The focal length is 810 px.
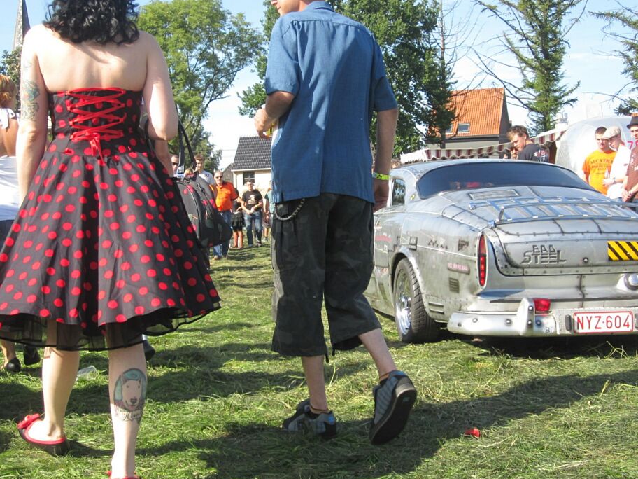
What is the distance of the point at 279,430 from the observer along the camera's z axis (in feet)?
12.8

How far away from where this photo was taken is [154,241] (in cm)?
291

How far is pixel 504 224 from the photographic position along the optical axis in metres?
5.50

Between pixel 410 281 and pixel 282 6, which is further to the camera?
pixel 410 281

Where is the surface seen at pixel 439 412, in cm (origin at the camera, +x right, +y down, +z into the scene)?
(62, 89, 415)

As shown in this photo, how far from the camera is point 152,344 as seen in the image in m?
6.41

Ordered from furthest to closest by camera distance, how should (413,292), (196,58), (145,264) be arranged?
1. (196,58)
2. (413,292)
3. (145,264)

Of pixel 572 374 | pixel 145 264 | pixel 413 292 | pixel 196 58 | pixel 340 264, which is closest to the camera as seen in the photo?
pixel 145 264

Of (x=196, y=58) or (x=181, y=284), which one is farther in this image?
(x=196, y=58)

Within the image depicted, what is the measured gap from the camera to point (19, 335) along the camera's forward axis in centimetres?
309

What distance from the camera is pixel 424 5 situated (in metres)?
48.0

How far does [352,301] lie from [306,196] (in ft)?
1.85

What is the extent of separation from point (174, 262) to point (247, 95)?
164 feet

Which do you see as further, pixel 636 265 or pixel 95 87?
pixel 636 265

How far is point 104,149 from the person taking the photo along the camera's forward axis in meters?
3.07

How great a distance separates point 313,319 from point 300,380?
1.27 meters

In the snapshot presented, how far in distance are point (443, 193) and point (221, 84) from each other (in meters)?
51.5

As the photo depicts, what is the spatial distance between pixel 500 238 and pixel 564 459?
7.54 feet

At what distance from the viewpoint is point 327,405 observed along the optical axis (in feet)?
12.7

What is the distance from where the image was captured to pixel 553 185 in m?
6.72

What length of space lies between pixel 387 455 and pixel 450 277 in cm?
245

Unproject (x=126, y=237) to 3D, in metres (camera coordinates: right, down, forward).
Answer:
(-0.68, -0.01, 2.90)

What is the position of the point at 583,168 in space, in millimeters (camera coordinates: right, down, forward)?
(3390, -909, 10242)
